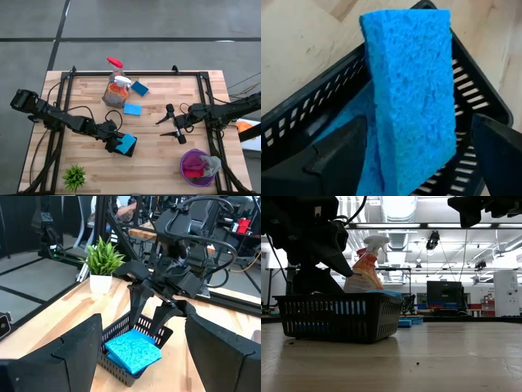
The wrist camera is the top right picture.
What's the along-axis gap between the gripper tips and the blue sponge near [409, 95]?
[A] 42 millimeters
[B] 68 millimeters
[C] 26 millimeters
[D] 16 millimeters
D
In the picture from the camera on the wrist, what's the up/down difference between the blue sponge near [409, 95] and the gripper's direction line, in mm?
up 8 millimeters
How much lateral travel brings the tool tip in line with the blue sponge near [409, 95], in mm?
left 5 millimeters
